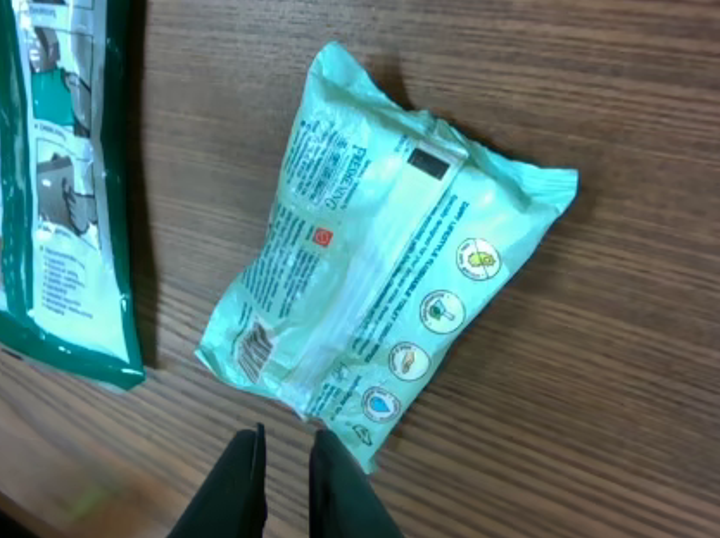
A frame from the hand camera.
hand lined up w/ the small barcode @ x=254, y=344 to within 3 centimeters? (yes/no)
No
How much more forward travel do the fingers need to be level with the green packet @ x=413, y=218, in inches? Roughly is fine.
About 3 inches
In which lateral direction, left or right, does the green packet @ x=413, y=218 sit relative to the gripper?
Right
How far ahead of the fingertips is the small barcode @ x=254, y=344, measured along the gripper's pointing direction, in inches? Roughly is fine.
About 4 inches
